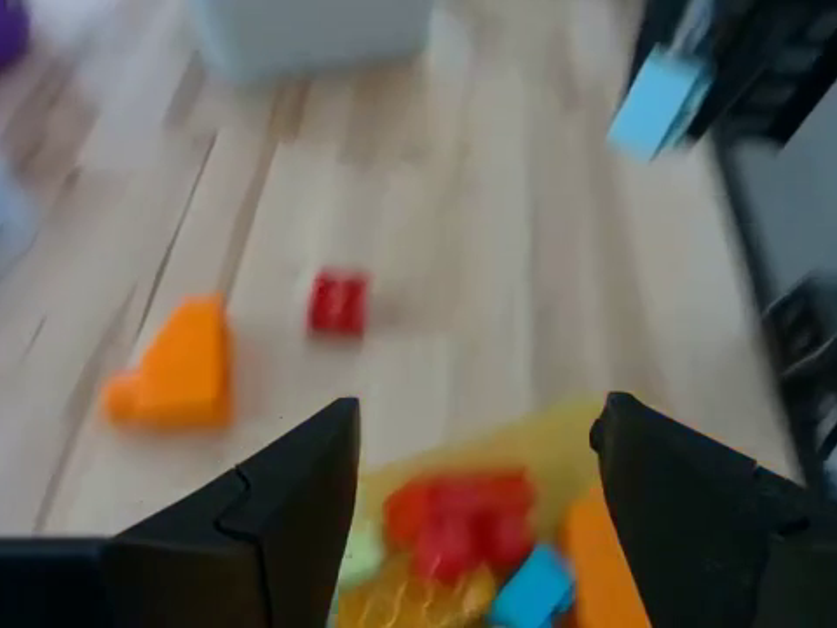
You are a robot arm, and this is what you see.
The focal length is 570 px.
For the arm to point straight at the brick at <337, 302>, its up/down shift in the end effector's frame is 43 millimetres down.
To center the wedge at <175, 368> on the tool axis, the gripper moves 133 millimetres left and 60 millimetres down.
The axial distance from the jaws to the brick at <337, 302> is 200 millimetres.
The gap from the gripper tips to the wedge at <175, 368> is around 210 millimetres.
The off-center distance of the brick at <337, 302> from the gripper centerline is 60 millimetres left.
